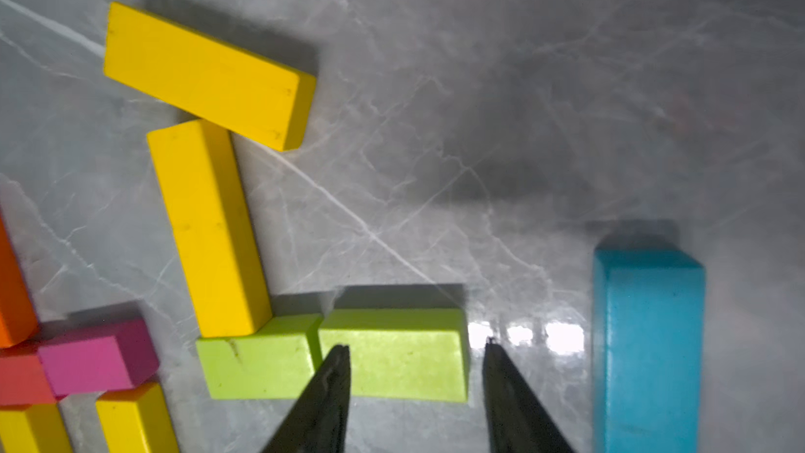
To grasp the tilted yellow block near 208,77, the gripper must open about 3.1cm.
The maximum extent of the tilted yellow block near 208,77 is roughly 9.4cm.
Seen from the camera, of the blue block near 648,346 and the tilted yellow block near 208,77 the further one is the tilted yellow block.
